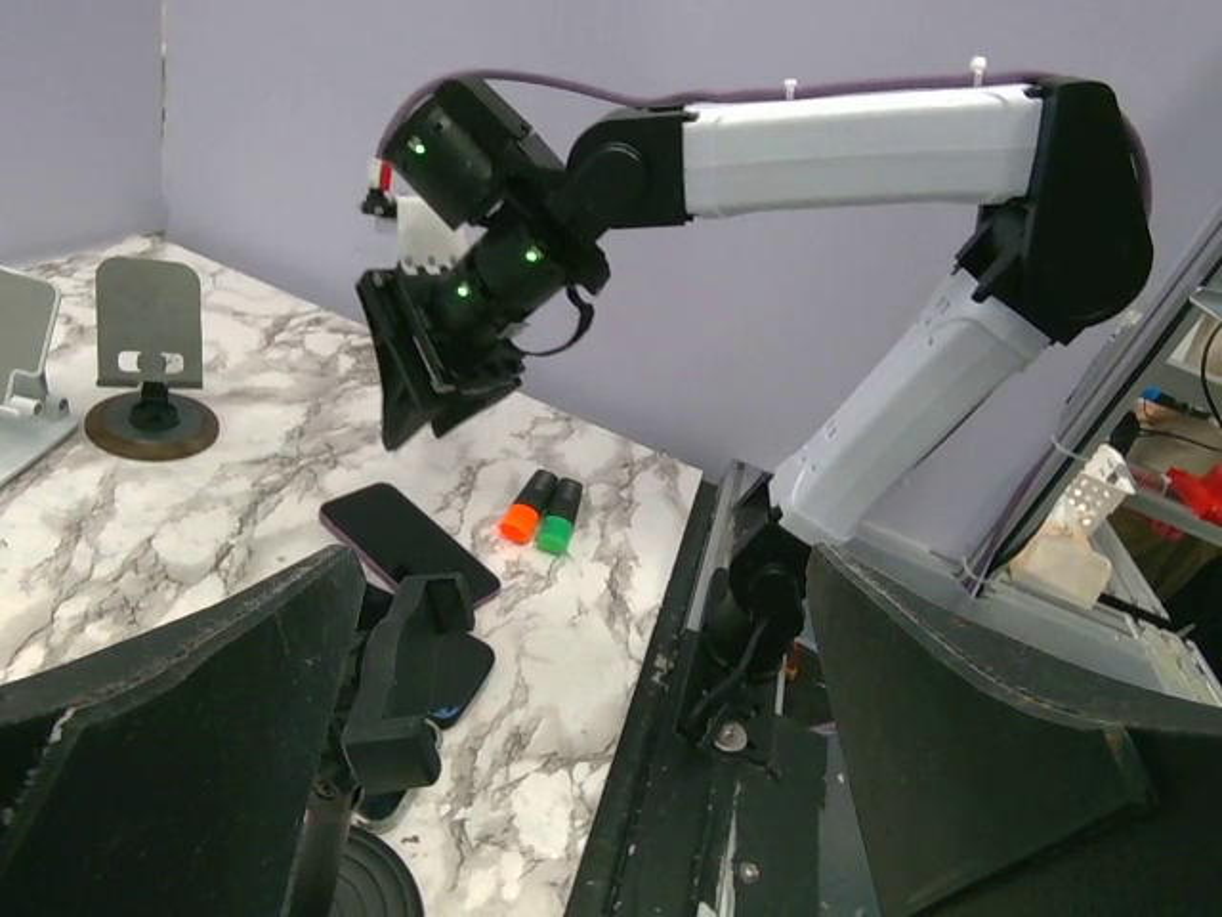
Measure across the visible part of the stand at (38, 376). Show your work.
Physical span ≈ 13.0 cm
Opposite edges: (38, 279), (38, 459)
Span in pixels = 459 - 279 = 180 px
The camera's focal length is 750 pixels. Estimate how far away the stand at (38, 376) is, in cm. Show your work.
Distance = focal length · physical span / span in pixels = 750 · 13.0 / 180 = 54.2 cm
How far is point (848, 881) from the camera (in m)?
0.474
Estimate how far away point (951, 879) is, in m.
0.086
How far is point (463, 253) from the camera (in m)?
0.507
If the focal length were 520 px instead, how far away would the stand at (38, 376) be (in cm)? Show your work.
Distance = focal length · physical span / span in pixels = 520 · 13.0 / 180 = 37.6 cm
